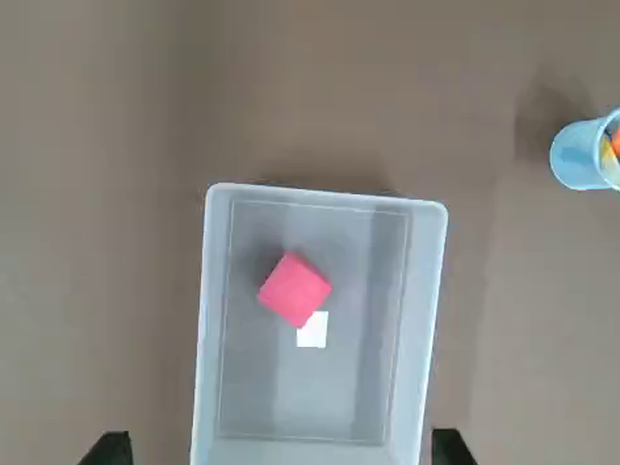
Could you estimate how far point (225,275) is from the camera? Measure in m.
Maybe 0.60m.
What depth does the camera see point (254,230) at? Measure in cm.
Roughly 60cm from the viewpoint.
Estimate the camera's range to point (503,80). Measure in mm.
That's 597mm.
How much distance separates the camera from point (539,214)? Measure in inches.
The camera is 24in from point (539,214).
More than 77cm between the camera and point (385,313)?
Nope
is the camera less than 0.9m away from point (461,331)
Yep
